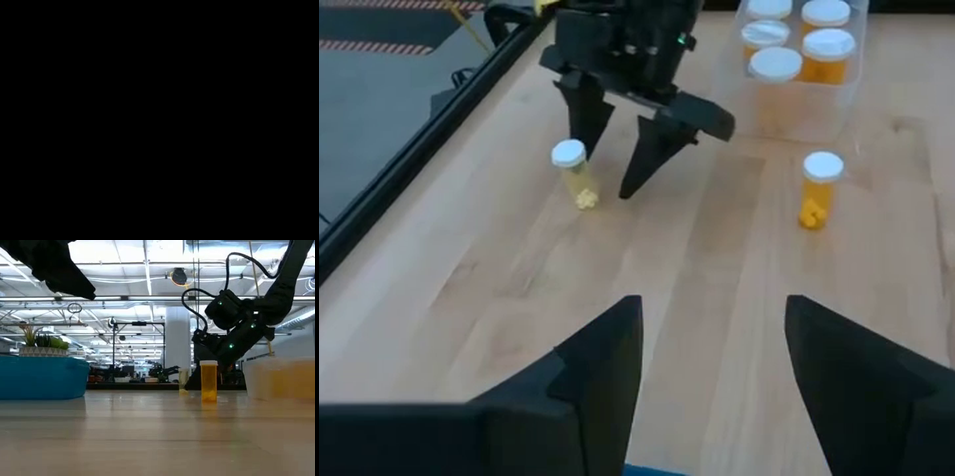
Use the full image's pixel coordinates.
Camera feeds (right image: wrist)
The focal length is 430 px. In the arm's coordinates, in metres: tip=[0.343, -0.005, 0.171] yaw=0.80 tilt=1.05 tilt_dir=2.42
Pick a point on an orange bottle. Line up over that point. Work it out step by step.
Orange bottle: pixel (819, 188)
Where the gripper would land: (723, 472)
Offset right in the image ≈ 0.080 m
Offset up in the image ≈ 0.171 m
Image right, in the arm's axes = (cos(yaw), sin(yaw)) = (cos(0.80), sin(0.80)) = (0.697, 0.717)
Image up, in the arm's axes = (-sin(yaw), cos(yaw)) = (-0.717, 0.697)
Move = offset right × image right + offset up × image up = 0.080 × (0.697, 0.717) + 0.171 × (-0.717, 0.697) = (-0.067, 0.177) m
Goal = tip + move = (0.343, -0.005) + (-0.067, 0.177) = (0.276, 0.172) m
Distance to move = √((-0.067)² + 0.177²) = 0.189 m
Lined up to begin with (within 0.02 m)? 0.189 ≥ 0.02, so no
